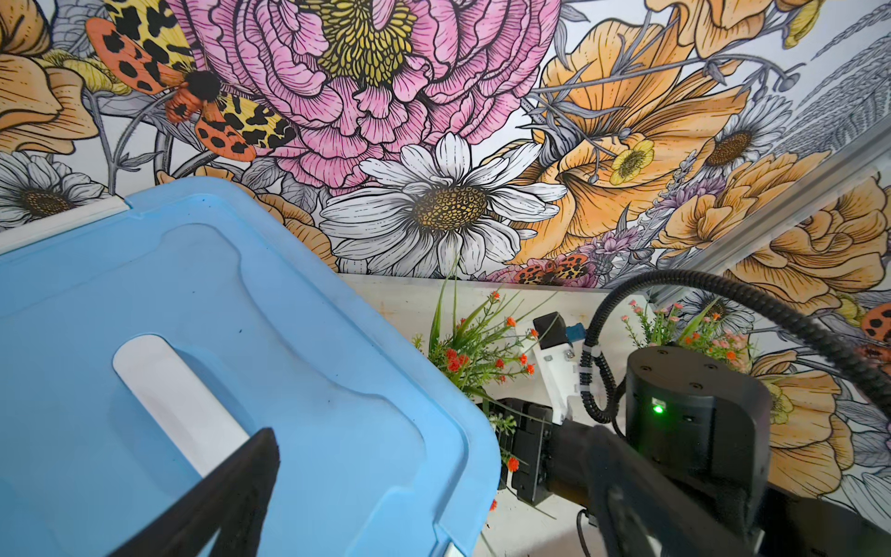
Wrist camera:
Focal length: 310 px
Tell me the sideways distance I'd have to cover to line up with the white handle at [169, 395]. I need it in mm.
147 to the left

How far is it, along the gripper's heading, from the fingertips to the white handle at [169, 395] in mm?
62

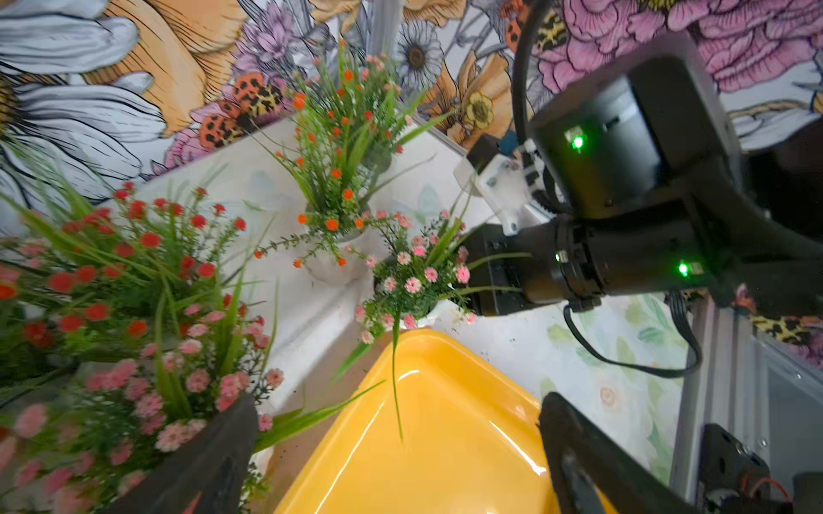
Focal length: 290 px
Tell me the sideways distance I'd have to cover to line up with the pink-flowered plant at [191, 391]. I need it in mm.
117 to the left

How far is it, along the gripper's heading, from the fingertips to the pink-flowered plant at [191, 391] in mm?
47

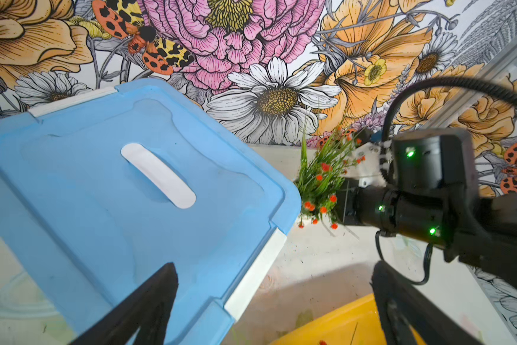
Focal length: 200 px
Tell me the sideways distance I'd have to cover to line up with the blue-lidded box at [123, 180]. I need it in mm.
176 to the left

How far is it, along the gripper's heading, from the fingertips to the blue-lidded box at [123, 180] in mm?
132

